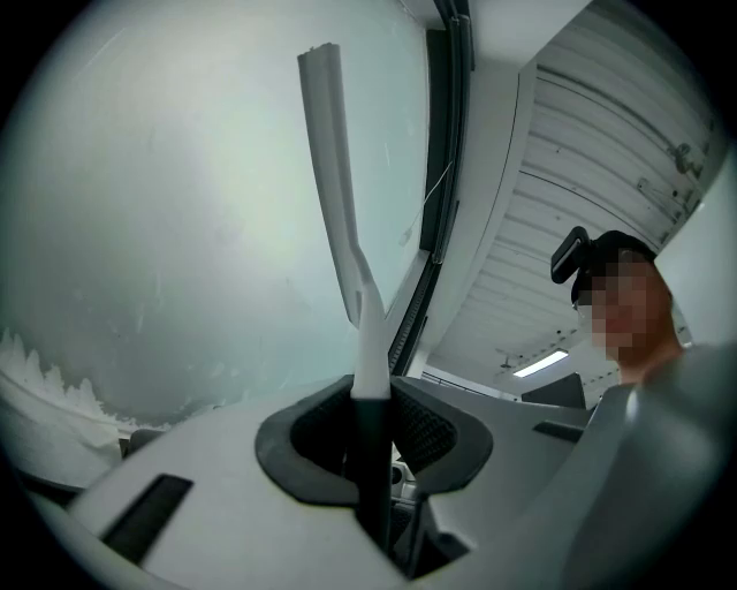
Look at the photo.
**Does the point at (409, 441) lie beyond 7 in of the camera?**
No.

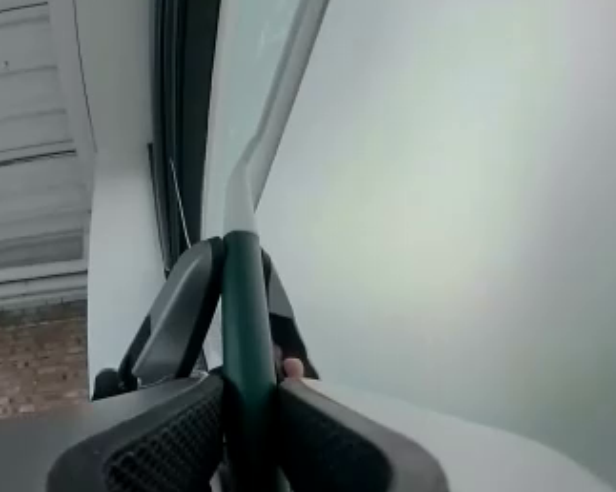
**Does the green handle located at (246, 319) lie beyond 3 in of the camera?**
Yes.

